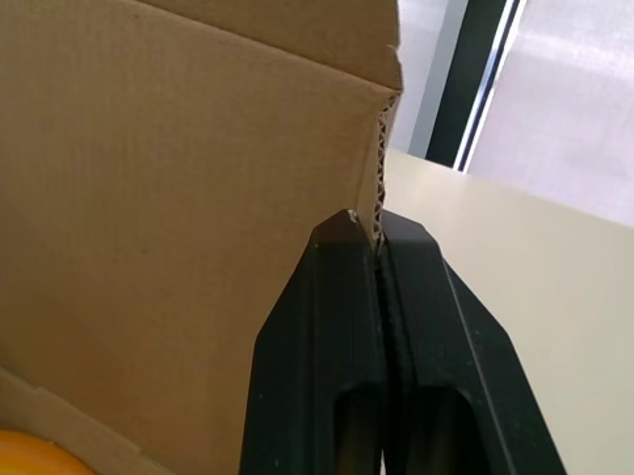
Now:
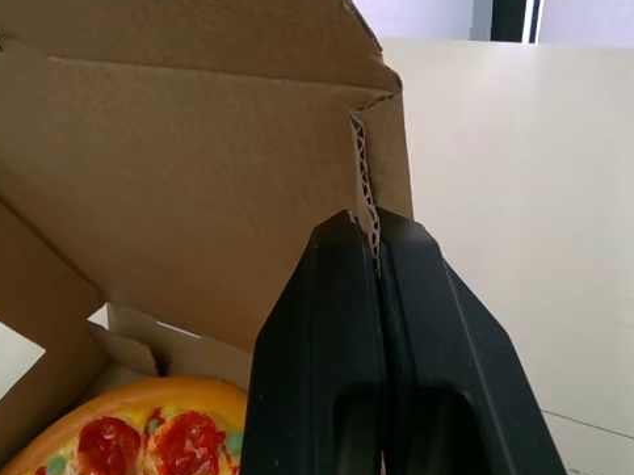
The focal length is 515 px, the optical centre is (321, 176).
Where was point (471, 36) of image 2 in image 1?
[410, 149]
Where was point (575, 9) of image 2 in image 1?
[506, 148]
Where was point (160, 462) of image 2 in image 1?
out of view
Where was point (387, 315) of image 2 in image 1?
on the gripper
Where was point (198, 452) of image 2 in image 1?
out of view
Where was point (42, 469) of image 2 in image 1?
out of view
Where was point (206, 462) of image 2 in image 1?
out of view
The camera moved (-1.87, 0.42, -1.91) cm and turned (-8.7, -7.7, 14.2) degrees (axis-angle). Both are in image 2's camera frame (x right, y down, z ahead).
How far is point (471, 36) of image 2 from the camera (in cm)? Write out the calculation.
Same point in image 1: (410, 149)
Lens distortion: small
Without the rotation = (410, 149) rotated by (8.7, 7.7, -14.2) degrees = (466, 37)
Disparity in x = 466 − 471 = -5 px, too small to triangulate
Depth by eye ≈ 77.5 cm
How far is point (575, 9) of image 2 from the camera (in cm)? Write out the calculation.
Same point in image 1: (506, 148)
Lens distortion: small
Without the rotation = (506, 148) rotated by (8.7, 7.7, -14.2) degrees = (570, 7)
Disparity in x = 570 − 575 = -5 px, too small to triangulate
Depth by eye ≈ 71.8 cm
